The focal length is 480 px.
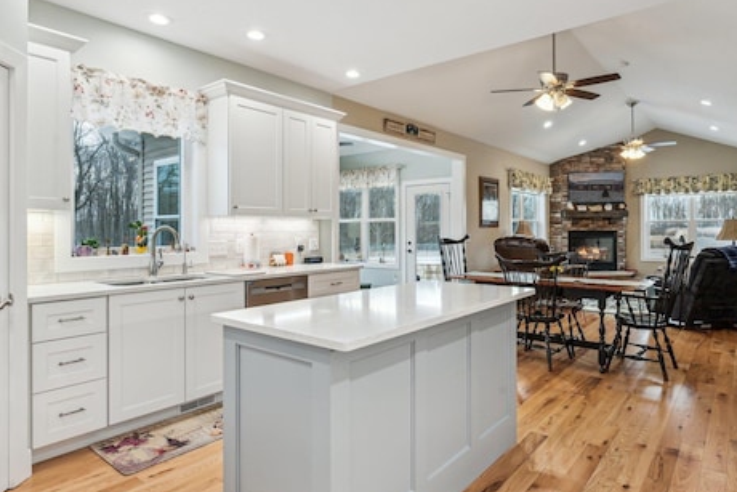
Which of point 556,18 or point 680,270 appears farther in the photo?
point 680,270

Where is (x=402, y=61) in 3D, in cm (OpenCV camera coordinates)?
(31, -161, 409)

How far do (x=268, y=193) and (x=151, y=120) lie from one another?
1028mm

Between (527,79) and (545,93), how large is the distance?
1.67 m

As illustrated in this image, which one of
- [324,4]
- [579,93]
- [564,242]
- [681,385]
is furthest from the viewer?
[564,242]

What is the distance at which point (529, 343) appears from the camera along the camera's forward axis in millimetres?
4865

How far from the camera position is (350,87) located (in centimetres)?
501

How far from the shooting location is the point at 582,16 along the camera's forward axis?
3106 millimetres

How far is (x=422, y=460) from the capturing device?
2105mm

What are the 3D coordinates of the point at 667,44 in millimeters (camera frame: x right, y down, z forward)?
(2967, -2003, 4514)

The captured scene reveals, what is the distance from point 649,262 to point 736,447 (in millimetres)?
7877

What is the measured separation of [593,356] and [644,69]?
364 centimetres

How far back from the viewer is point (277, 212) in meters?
4.20

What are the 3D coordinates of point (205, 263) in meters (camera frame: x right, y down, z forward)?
(-1.32, 0.13, 4.03)

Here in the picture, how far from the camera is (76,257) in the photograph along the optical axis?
10.8 feet

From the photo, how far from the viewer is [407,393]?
79.4 inches

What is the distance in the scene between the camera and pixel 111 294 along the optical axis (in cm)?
289

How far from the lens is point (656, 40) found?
4.57 m

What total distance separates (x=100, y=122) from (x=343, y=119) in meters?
2.51

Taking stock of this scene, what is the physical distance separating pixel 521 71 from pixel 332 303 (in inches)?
185

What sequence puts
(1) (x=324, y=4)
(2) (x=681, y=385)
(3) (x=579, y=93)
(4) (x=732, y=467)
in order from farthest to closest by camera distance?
(3) (x=579, y=93)
(2) (x=681, y=385)
(1) (x=324, y=4)
(4) (x=732, y=467)

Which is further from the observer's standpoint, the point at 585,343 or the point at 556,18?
the point at 585,343
